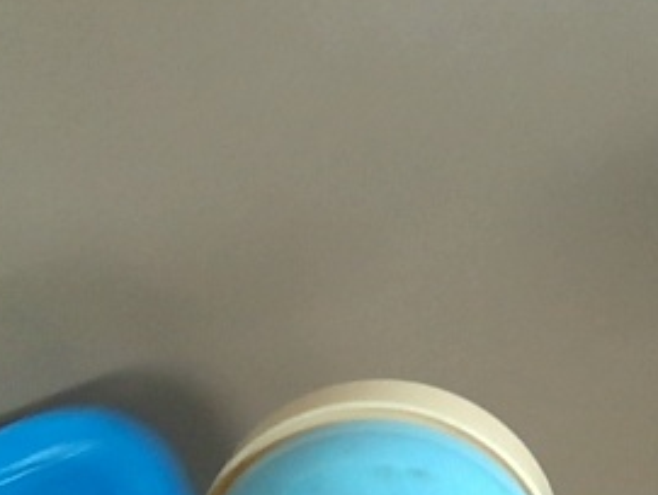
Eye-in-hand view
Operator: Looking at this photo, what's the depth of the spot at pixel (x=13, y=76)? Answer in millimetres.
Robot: about 335 mm
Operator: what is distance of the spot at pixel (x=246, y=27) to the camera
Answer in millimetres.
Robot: about 335 mm
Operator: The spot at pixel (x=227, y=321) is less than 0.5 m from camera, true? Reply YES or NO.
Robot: YES
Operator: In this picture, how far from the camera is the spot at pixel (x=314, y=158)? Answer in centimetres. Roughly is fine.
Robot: about 34 cm
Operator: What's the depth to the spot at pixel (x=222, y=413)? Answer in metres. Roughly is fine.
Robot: about 0.36 m
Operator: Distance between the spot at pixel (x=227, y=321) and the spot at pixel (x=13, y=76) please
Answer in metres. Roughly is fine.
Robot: about 0.11 m
